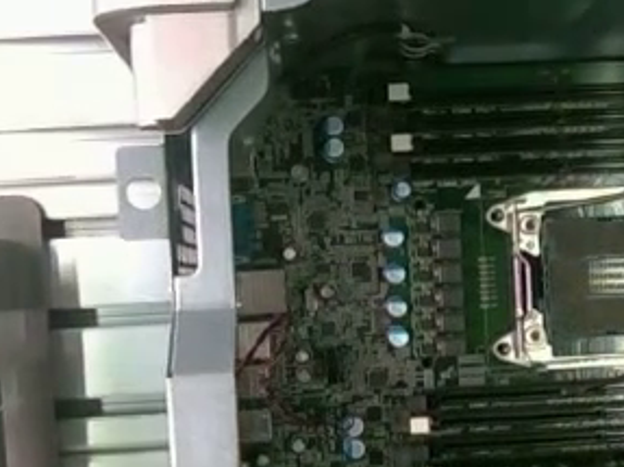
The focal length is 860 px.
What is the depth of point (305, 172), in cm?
35.5
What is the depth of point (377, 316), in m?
0.360
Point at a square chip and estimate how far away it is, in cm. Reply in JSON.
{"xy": [609, 263], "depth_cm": 36.1}
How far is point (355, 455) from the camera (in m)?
0.354
